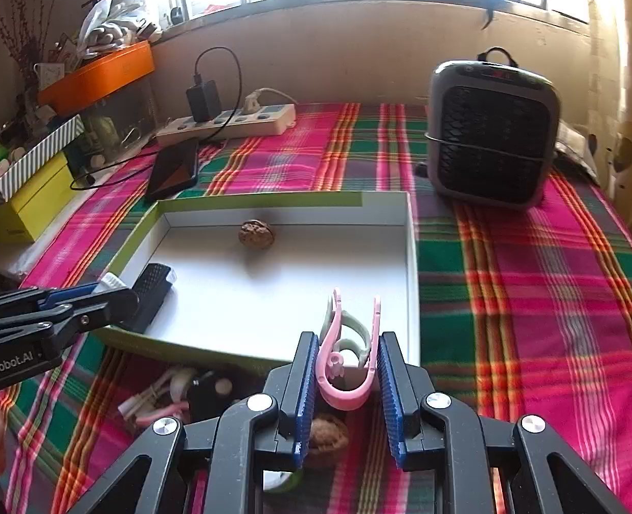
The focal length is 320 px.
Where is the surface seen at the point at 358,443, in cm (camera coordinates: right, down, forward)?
(2.1, 10.1, 14.7)

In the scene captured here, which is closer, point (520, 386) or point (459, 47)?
point (520, 386)

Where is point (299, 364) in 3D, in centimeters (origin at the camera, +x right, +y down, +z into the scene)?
(-0.6, 3.4, 9.7)

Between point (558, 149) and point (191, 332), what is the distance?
44.6 centimetres

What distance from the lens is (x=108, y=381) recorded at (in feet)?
0.625

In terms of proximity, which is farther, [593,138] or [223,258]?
[593,138]

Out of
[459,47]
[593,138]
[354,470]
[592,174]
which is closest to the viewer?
[354,470]

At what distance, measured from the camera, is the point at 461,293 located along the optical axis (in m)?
0.205

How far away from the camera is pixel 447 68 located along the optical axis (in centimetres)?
20.9

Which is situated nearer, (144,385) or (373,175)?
(144,385)

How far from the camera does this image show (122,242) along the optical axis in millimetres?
312

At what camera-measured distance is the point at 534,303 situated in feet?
0.610

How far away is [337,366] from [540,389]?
0.140 meters

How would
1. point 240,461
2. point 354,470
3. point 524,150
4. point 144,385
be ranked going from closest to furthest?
point 240,461
point 354,470
point 144,385
point 524,150

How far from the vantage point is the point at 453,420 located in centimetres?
6.6

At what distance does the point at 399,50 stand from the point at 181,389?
571mm

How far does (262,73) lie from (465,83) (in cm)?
46.1

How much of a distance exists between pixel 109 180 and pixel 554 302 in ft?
2.045

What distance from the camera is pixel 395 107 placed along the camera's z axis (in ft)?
1.597

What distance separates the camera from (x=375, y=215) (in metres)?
0.257

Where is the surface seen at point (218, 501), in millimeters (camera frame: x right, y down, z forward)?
(-20, 47, 45)

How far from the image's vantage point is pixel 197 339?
0.684 ft

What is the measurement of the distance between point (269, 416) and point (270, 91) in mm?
541
